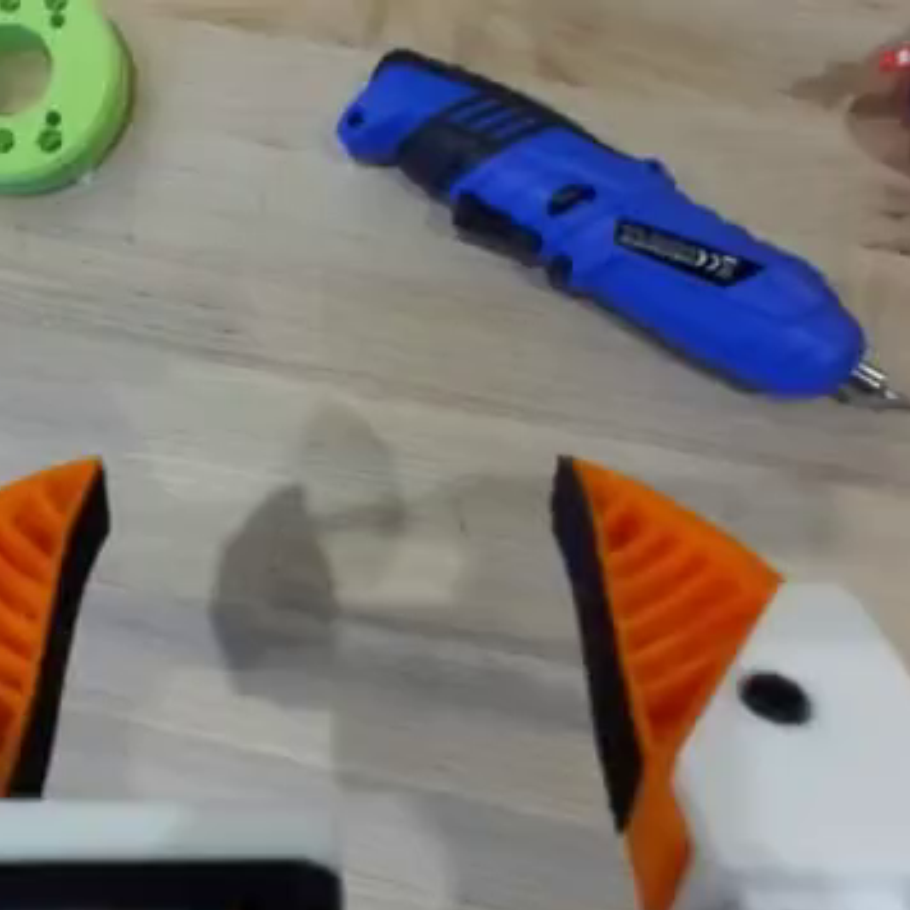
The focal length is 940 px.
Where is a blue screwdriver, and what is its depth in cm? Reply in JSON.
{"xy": [612, 228], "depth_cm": 32.0}
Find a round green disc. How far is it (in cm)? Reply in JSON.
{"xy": [16, 93], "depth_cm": 38.6}
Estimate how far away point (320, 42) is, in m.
0.38
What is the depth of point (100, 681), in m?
0.37
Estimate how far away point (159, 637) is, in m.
0.37
